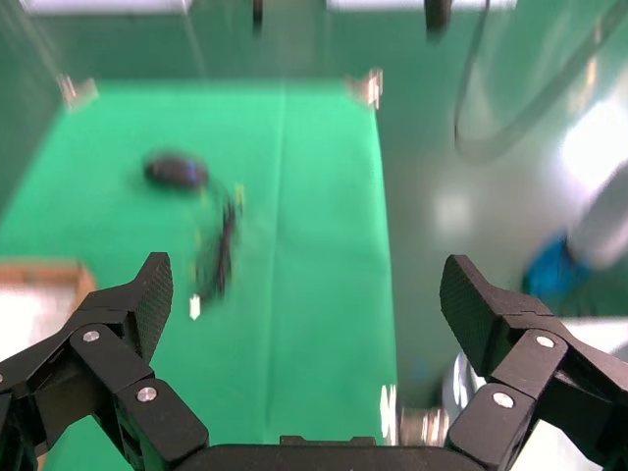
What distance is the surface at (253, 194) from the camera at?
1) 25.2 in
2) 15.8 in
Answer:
1) 25.2 in
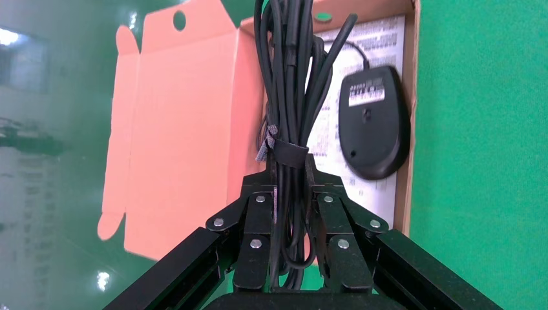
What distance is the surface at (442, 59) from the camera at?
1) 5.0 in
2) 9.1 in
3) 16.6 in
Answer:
2) 9.1 in
